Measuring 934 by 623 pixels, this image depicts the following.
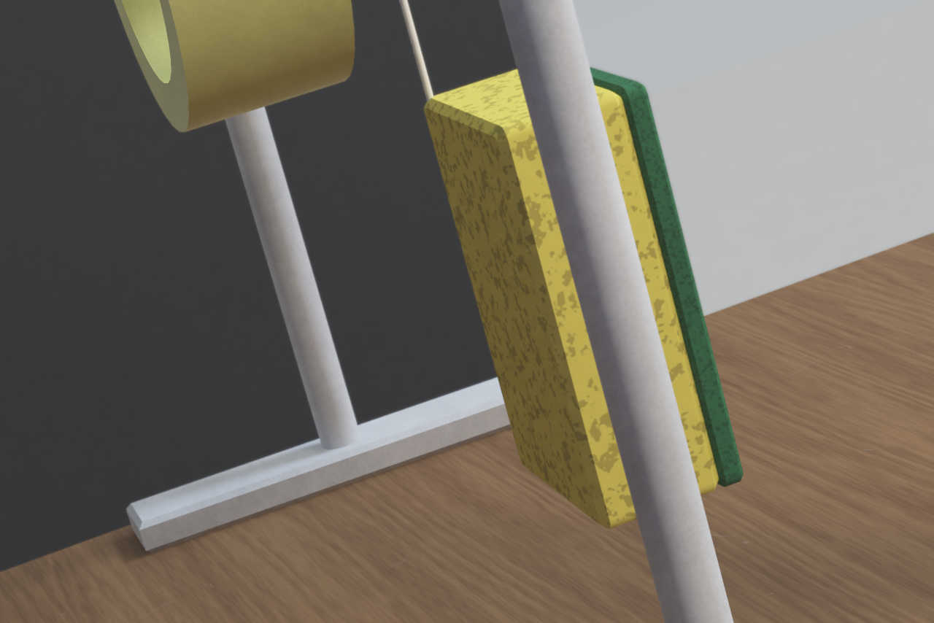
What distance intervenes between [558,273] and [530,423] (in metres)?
0.063

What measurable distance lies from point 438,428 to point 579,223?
0.429 metres

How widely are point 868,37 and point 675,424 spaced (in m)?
4.579

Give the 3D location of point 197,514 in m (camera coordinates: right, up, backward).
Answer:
(-0.095, -0.072, -0.968)

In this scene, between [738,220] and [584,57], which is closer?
[584,57]

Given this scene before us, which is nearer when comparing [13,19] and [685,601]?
[685,601]

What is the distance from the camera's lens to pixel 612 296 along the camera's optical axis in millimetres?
568

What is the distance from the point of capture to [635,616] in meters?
0.793

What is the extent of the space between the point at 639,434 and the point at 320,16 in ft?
0.668

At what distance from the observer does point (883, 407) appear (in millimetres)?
910

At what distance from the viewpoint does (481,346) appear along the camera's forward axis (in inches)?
73.12

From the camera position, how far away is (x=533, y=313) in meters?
0.642

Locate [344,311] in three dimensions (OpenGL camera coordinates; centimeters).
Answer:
(-8.1, 0.0, -182.1)

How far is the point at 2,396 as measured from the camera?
5.762 ft

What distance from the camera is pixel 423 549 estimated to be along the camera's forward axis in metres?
0.896

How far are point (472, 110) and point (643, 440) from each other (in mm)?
110

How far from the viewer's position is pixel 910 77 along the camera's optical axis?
15.282 ft

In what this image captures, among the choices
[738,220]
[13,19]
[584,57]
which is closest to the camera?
[584,57]

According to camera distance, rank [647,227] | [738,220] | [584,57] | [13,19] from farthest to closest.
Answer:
[738,220] → [13,19] → [647,227] → [584,57]

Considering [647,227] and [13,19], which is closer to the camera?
[647,227]

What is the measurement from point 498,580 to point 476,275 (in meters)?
0.191

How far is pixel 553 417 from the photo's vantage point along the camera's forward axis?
2.153 feet

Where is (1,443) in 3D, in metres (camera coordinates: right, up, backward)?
(-0.299, -0.085, -1.761)
